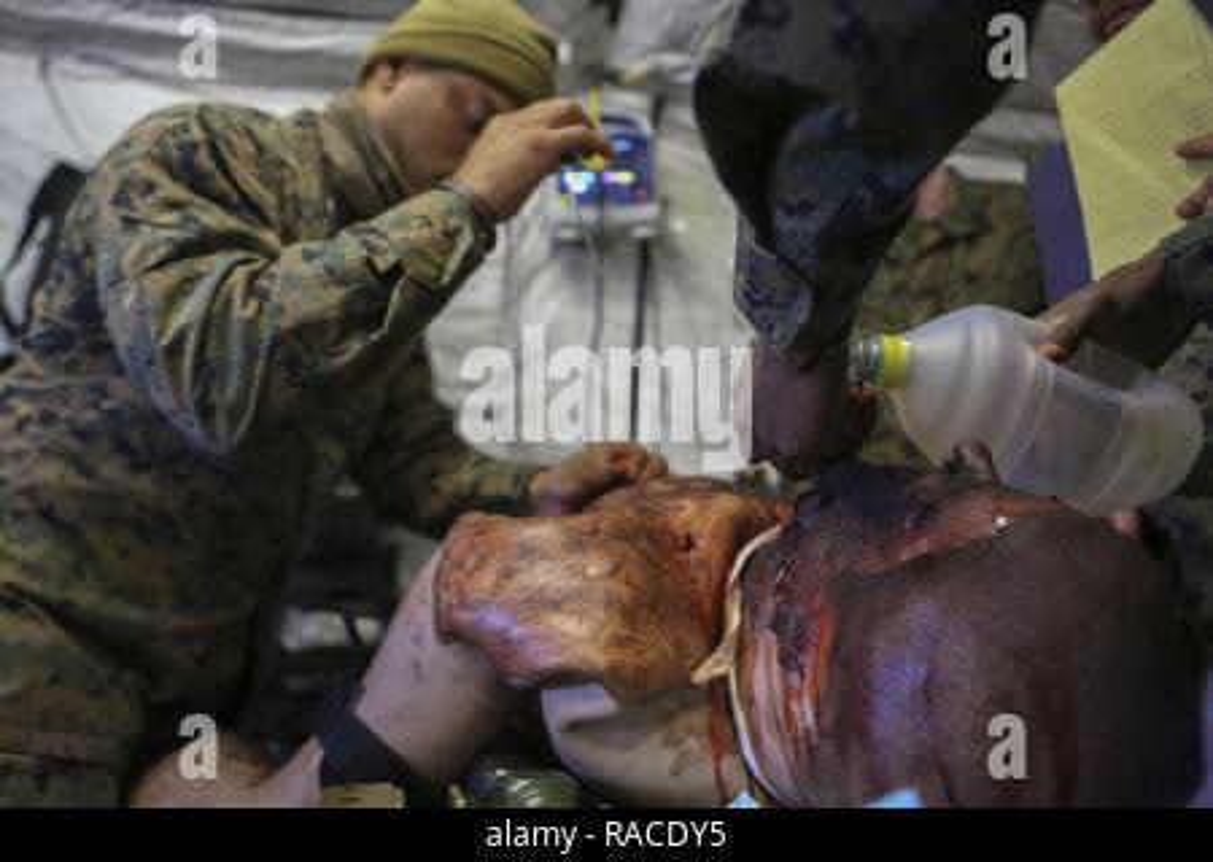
Before I pick it up, is the clear plastic fluid bottle wider than 3 inches?
A. Yes
B. No
A.

Tell me how long the clear plastic fluid bottle is, end to end.
A. 29.4 inches
B. 17.3 inches
C. 10.2 inches
D. 6.0 inches
C.

Range to the clear plastic fluid bottle?
A. 71.5 inches
B. 45.2 inches
B.

